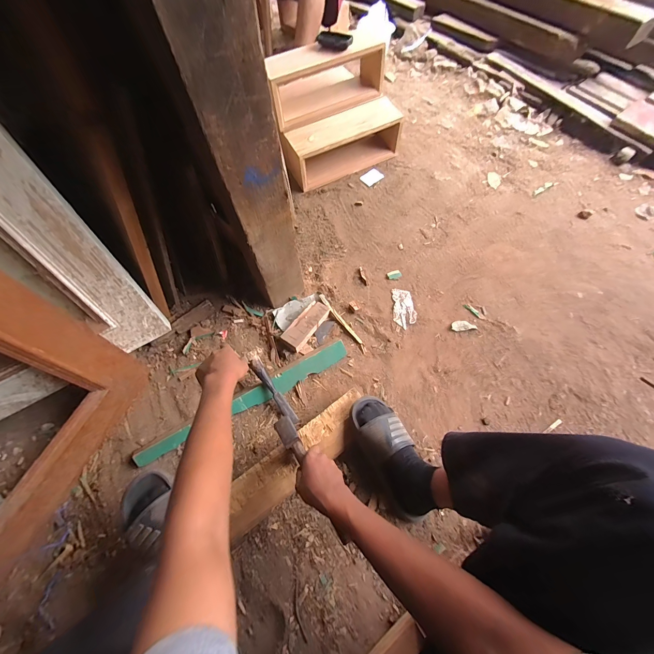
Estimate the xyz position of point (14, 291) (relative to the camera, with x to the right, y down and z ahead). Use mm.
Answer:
(-516, -59, 482)

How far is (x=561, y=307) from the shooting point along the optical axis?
0.835 m

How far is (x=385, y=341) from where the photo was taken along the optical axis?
2.648 ft

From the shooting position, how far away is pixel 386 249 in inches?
37.86

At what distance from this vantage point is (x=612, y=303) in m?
0.844

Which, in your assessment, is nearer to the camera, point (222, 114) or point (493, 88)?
point (222, 114)

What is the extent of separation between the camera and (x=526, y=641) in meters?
0.242

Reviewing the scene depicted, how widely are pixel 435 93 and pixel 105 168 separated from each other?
1.437 metres

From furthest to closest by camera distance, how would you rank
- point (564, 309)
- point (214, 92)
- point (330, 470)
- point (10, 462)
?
point (564, 309) → point (10, 462) → point (330, 470) → point (214, 92)

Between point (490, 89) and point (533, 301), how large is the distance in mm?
1084

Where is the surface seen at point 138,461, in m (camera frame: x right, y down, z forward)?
(-0.427, 0.305, 0.662)

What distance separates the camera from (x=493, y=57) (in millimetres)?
1370

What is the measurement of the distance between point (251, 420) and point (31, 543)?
0.476 metres

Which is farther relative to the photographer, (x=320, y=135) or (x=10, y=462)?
(x=320, y=135)

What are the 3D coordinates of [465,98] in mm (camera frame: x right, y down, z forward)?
(612, -1006, 1286)

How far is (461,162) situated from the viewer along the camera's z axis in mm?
1127

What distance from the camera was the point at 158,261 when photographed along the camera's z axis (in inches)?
27.76

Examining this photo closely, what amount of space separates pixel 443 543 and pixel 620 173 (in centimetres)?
139.2

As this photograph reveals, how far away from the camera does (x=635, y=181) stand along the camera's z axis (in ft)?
3.479

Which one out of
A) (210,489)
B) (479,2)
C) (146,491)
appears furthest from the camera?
(479,2)

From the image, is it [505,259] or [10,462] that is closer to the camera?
[10,462]

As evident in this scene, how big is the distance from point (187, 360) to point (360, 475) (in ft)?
1.762

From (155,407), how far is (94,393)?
0.141 meters
